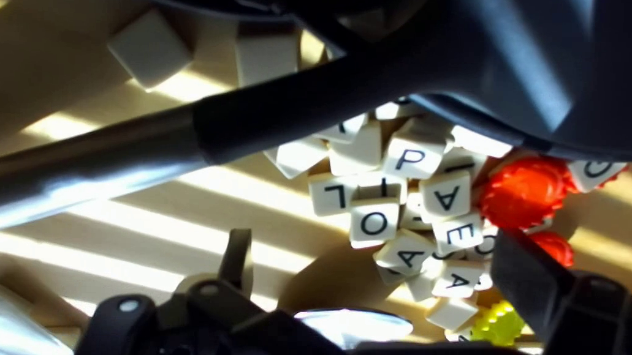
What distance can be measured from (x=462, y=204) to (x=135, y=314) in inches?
4.98

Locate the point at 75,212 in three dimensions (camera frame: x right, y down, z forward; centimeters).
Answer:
(-9.0, 1.3, 16.4)

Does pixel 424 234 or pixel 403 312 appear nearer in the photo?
pixel 424 234

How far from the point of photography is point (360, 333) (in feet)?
0.672

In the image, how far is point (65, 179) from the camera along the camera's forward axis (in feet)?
0.383

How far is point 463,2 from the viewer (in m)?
0.127

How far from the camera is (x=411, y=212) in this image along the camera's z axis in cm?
18.2

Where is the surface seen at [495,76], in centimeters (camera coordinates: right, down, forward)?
(5.3, -3.0, 13.6)

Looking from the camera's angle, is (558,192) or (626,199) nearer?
(558,192)

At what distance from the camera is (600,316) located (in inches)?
3.91

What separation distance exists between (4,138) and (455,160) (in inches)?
6.18

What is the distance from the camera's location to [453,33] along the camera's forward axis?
0.129 m

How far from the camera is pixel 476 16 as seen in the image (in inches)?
5.06

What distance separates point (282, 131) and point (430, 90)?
48 millimetres

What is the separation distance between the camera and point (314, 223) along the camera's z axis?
0.184 metres

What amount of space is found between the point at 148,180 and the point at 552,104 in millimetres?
117
